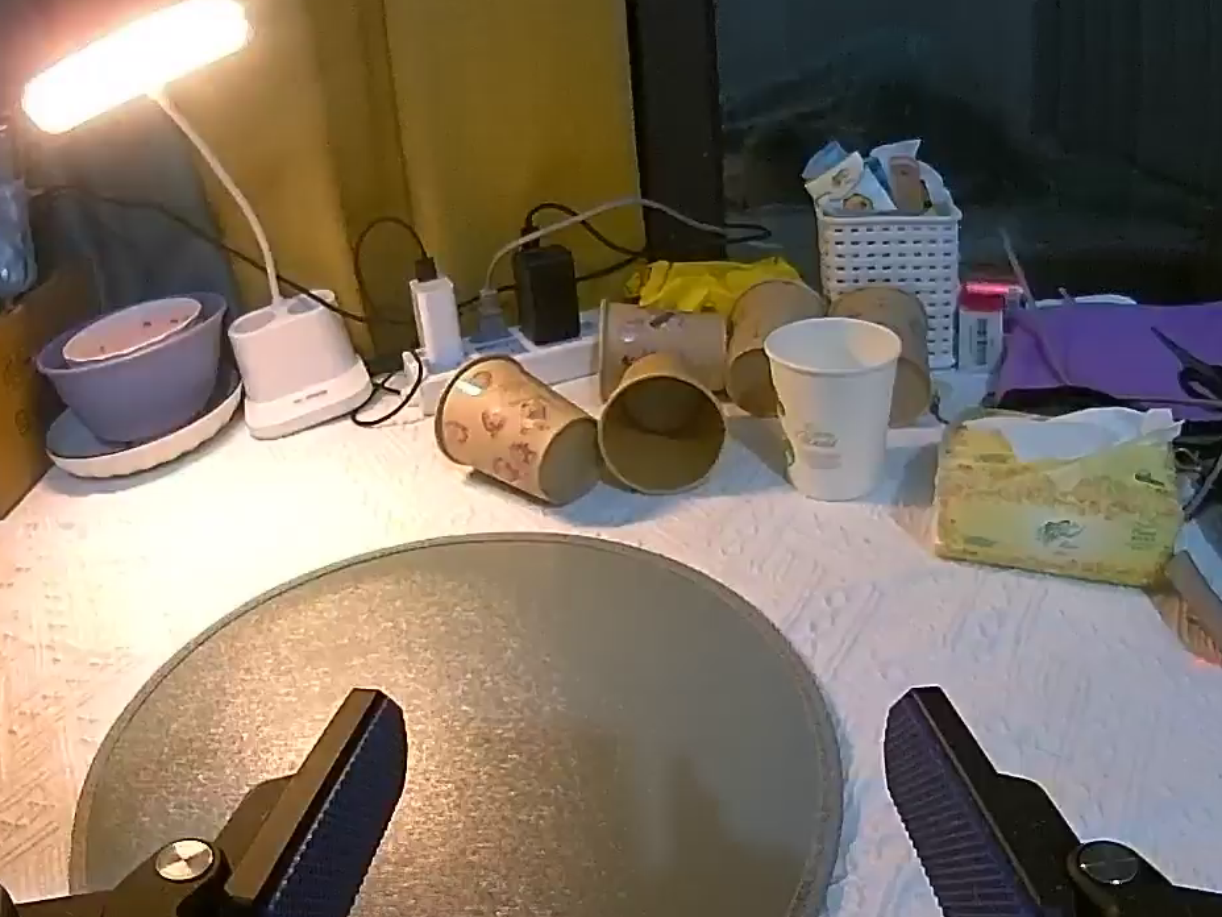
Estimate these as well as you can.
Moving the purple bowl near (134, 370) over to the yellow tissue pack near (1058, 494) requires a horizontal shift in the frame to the right.
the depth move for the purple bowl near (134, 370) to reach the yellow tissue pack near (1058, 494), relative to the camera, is closer
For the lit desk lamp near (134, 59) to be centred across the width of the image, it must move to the right.
